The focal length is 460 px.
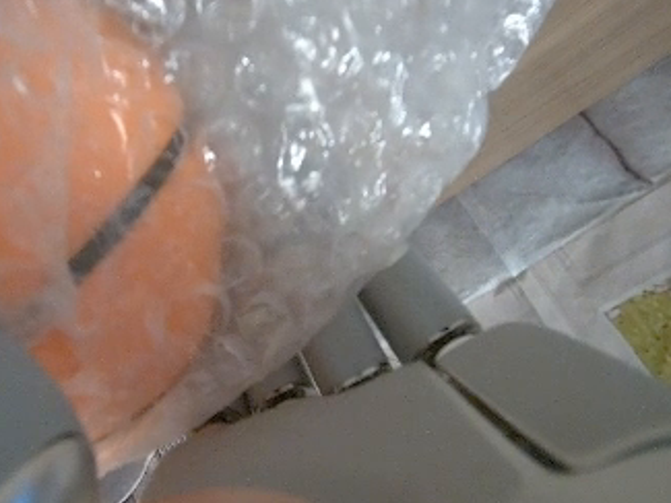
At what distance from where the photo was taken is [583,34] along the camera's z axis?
0.315 meters

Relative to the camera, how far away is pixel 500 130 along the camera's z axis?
386 mm

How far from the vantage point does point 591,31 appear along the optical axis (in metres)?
0.320

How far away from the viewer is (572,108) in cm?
43.3

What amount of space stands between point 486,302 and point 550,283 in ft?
0.168

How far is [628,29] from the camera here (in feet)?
1.145

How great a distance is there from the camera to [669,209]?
42.0cm

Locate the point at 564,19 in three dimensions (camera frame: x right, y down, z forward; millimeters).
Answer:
(114, -111, 285)

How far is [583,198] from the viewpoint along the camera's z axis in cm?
44.8

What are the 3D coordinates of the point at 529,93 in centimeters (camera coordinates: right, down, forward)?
(12.3, -9.6, 35.4)

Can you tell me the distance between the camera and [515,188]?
469mm

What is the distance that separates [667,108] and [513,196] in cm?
11.5

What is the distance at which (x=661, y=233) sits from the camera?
0.419 metres

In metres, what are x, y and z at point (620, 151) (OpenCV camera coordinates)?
(0.220, -0.072, 0.442)
